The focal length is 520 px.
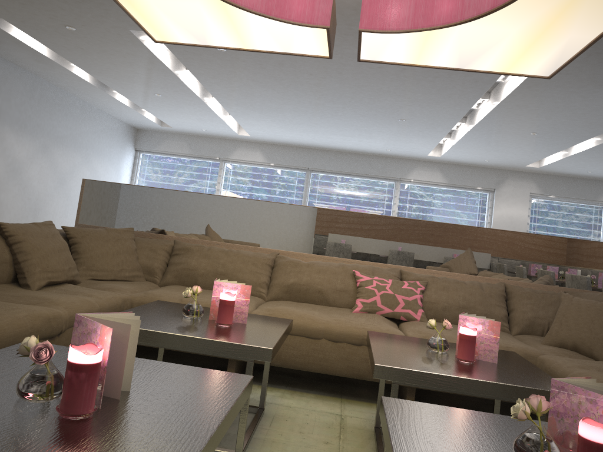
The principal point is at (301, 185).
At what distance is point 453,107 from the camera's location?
240 inches

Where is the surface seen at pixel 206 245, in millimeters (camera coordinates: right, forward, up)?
(-653, 3599, -420)

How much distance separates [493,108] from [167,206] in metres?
3.99

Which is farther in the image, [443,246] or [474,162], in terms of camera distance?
[474,162]

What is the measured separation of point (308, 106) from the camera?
689 centimetres

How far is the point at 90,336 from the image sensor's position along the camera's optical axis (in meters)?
1.11

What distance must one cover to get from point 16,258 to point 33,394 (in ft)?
5.50

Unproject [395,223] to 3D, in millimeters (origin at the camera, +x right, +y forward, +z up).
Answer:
(632, 3502, -262)

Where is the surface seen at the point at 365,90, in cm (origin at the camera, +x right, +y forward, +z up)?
(73, 586, 106)

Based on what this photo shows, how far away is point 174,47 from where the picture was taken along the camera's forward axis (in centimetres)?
521

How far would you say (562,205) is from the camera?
32.1 feet

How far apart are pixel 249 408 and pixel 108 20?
12.4ft

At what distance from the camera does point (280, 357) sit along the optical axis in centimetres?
265

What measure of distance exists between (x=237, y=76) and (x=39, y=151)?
3.39 metres

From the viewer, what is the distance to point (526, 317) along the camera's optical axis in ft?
9.94

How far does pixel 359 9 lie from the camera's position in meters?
3.83

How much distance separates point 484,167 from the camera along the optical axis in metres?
9.84

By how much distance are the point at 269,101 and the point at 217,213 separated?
139 inches

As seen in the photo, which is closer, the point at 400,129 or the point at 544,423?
the point at 544,423

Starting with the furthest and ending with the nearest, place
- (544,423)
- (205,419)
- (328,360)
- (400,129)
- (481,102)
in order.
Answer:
(400,129)
(481,102)
(328,360)
(544,423)
(205,419)

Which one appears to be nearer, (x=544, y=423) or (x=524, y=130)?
(x=544, y=423)

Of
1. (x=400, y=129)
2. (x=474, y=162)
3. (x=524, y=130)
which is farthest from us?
(x=474, y=162)

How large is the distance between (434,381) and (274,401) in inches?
41.1
